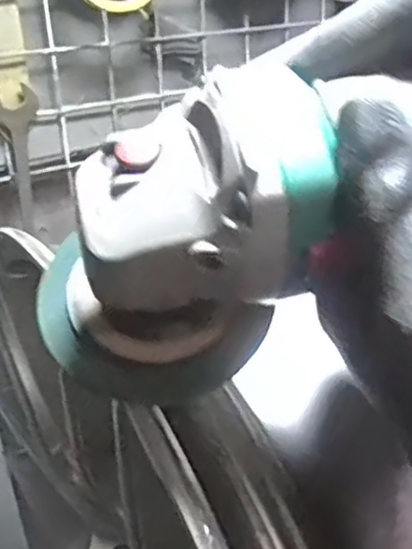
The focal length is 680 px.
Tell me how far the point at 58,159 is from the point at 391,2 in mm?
462

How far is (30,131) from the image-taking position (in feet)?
2.022

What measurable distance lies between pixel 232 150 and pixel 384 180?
0.047 metres

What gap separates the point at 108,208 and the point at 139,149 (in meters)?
0.025

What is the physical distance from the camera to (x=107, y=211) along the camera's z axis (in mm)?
227

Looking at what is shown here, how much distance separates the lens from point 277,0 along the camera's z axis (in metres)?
0.697

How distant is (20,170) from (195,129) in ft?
1.406

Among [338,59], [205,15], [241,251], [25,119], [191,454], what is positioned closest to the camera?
[241,251]

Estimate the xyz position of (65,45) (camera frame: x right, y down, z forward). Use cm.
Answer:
(-12.4, -20.4, 60.8)

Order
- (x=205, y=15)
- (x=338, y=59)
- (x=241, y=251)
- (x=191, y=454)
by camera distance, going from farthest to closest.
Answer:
(x=205, y=15) → (x=191, y=454) → (x=338, y=59) → (x=241, y=251)

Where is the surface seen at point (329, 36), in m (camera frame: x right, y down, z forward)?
(0.043, -0.083, 0.233)

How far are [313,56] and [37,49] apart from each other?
0.426 m

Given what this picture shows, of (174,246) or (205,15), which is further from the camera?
(205,15)

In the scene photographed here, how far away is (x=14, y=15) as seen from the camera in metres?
0.576

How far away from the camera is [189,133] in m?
0.231

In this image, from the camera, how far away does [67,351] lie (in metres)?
0.268

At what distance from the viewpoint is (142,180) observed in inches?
8.92

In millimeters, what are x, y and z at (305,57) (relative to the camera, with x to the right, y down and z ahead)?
(35, -77, 237)

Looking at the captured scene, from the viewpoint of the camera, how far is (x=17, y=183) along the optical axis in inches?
24.80

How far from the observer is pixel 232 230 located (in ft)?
0.681

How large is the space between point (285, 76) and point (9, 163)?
44.0 centimetres

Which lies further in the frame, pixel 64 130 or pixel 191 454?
pixel 64 130
